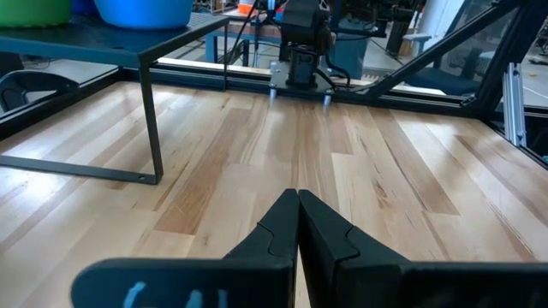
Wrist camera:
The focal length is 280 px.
Q: Which sits closer to the camera, point (153, 236) or point (38, 286), in this frame?
A: Point (38, 286) sits closer.
Q: Which sits closer to the camera, point (86, 42) or point (371, 175), in this frame?
A: Point (86, 42) sits closer.
Q: Which sits closer to the camera, point (369, 284) or point (422, 211), in this frame?
A: Point (369, 284) sits closer.
Q: Kindly provide the distance between point (38, 286) and point (86, 42).
A: I'd say 7.6 inches.
Q: How long would a straight line from point (369, 284) to point (371, 175) be?
A: 12.4 inches or so.
Q: Please determine how far apart point (422, 211) and point (153, 236) are.
A: That's roughly 10.5 inches.
